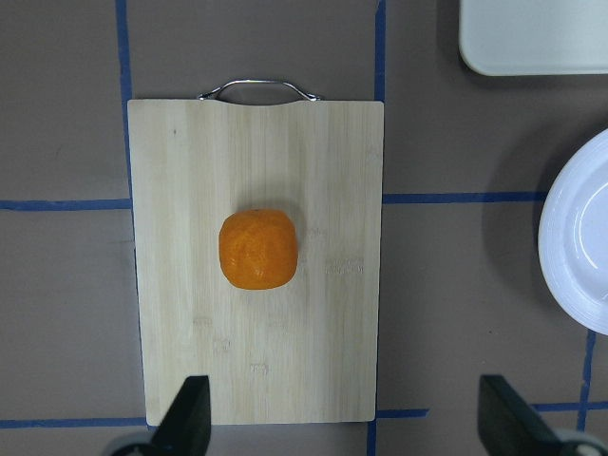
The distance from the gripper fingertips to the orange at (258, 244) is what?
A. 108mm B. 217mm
B
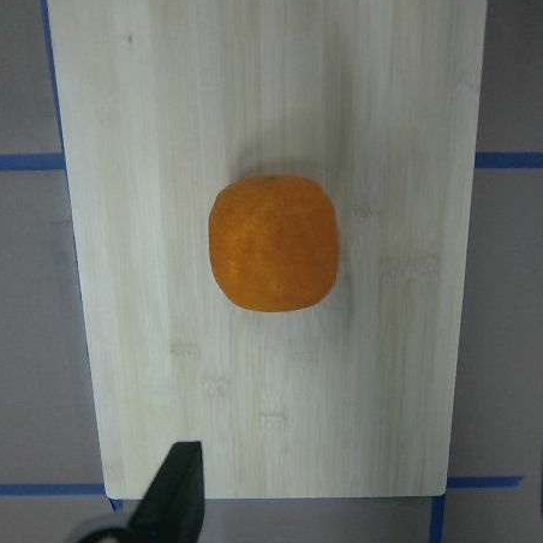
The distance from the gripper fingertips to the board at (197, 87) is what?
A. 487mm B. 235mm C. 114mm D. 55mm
B
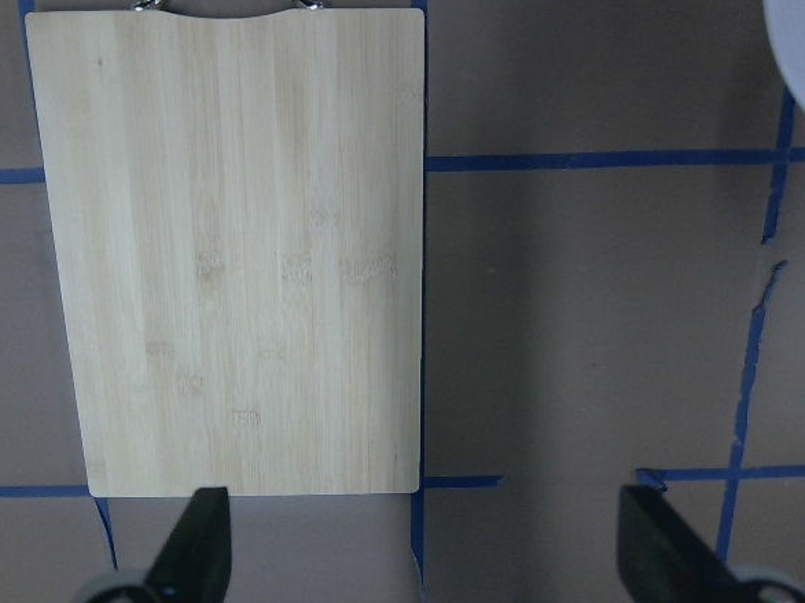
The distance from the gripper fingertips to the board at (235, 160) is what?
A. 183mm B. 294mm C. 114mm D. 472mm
B
